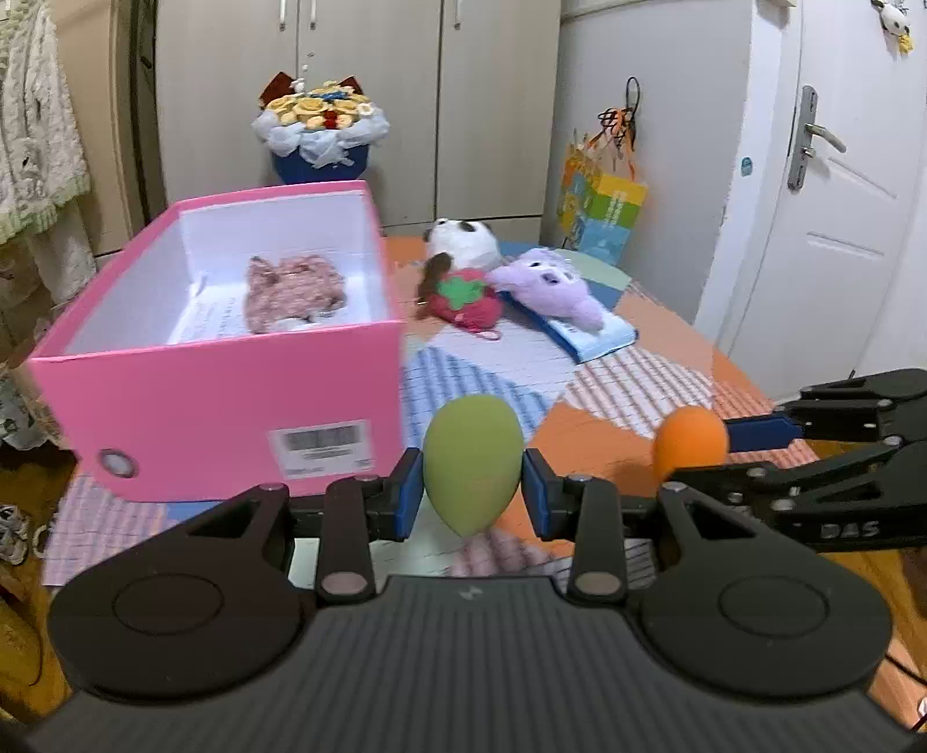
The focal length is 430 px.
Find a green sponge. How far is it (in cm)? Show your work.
Pixel: (474, 443)
Opposite edges: (473, 395), (473, 534)
Size in the image = 534 − 395 = 139 px
True size ≈ 5.0 cm
Depth = focal length × true size / size in the image = 430 × 5.0 / 139 = 15.5 cm
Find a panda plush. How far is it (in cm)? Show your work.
Pixel: (468, 241)
Opposite edges: (425, 241), (498, 248)
Size in the image = √((498 − 425)² + (248 − 241)²) = 73 px
True size ≈ 7.4 cm
Depth = focal length × true size / size in the image = 430 × 7.4 / 73 = 43.6 cm
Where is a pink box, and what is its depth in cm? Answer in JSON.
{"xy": [172, 404], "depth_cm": 16.2}
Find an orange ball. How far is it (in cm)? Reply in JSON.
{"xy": [690, 438], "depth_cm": 18.3}
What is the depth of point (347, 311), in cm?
39.0
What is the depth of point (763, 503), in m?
0.127
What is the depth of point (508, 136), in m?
1.071
